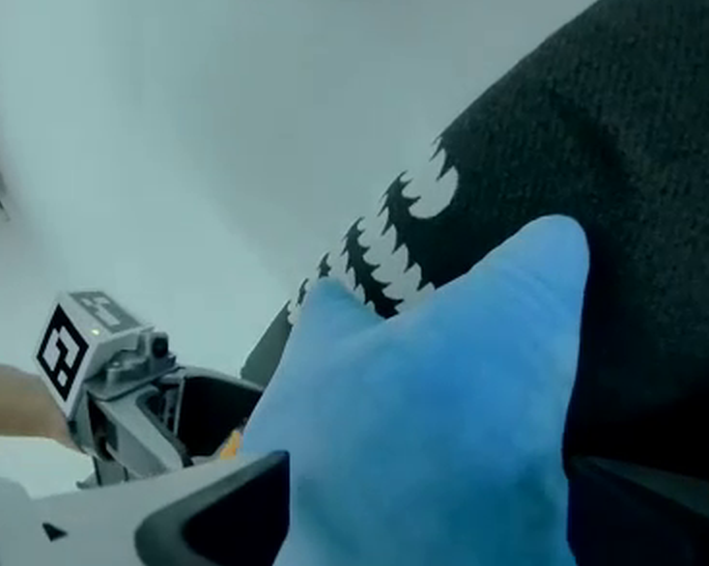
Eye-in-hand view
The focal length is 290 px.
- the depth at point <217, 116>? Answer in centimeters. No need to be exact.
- I'd estimate 33 cm.
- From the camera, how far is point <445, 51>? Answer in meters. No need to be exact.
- 0.18 m from the camera.
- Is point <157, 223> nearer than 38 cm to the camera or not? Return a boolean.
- False
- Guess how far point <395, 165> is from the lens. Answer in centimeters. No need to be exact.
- Depth: 26 cm.
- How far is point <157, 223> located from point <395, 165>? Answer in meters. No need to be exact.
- Around 0.52 m, point to point.
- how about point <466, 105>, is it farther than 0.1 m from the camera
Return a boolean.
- True
